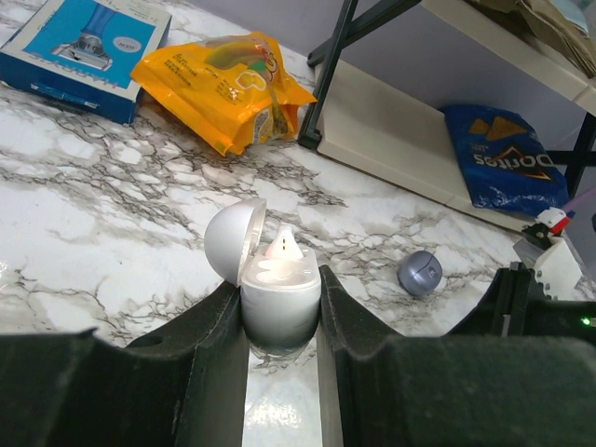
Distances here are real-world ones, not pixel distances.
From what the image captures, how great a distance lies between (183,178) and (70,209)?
0.354 ft

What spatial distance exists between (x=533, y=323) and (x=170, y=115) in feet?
1.336

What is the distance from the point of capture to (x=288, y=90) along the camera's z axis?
47.9cm

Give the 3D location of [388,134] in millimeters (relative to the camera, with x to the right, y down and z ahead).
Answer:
(138, -146, 569)

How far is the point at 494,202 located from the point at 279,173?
353 mm

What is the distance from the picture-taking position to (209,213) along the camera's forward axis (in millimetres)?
363

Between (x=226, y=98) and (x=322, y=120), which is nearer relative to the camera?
(x=226, y=98)

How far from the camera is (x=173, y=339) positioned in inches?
2.98

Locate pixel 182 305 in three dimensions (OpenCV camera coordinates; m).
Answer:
(-0.097, 0.064, 0.299)

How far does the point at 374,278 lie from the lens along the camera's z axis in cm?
41.9

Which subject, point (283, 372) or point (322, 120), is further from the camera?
point (322, 120)

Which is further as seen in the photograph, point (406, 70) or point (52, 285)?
point (406, 70)

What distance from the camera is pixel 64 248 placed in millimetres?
282

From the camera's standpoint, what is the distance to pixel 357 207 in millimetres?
476

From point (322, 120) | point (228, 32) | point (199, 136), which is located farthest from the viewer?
point (228, 32)

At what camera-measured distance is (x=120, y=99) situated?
352 millimetres

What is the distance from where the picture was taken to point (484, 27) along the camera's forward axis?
0.355 metres

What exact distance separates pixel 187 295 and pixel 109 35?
0.995 ft

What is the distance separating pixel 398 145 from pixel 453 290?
0.760ft

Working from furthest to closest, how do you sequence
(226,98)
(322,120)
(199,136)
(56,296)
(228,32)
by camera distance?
(228,32) > (322,120) > (199,136) > (226,98) > (56,296)

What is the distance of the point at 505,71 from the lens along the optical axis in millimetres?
691

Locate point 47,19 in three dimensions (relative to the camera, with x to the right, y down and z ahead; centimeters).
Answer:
(-25.6, -21.2, 36.6)

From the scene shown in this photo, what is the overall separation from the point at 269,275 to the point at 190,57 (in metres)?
0.346
